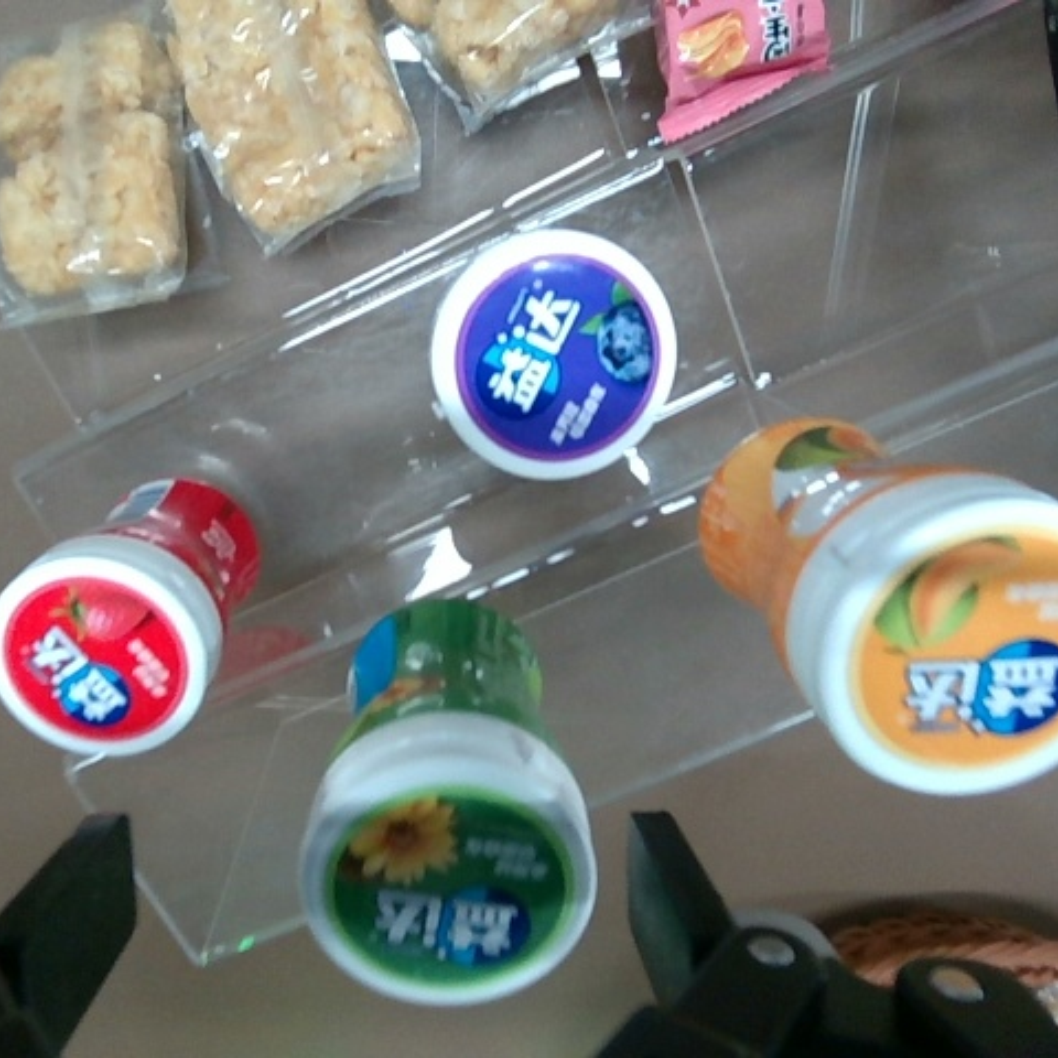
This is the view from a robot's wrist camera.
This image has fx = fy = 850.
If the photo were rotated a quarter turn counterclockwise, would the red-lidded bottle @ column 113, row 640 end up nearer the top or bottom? bottom
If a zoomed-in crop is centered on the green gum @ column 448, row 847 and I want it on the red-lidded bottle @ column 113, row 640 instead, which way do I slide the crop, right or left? left
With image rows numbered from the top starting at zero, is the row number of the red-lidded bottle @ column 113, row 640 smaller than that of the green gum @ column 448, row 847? yes
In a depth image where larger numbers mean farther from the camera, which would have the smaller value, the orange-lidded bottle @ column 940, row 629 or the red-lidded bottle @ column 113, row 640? the orange-lidded bottle
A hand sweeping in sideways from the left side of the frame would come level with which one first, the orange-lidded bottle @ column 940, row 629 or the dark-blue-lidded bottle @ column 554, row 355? the dark-blue-lidded bottle
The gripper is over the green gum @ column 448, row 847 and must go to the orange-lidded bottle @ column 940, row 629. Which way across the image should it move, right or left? right
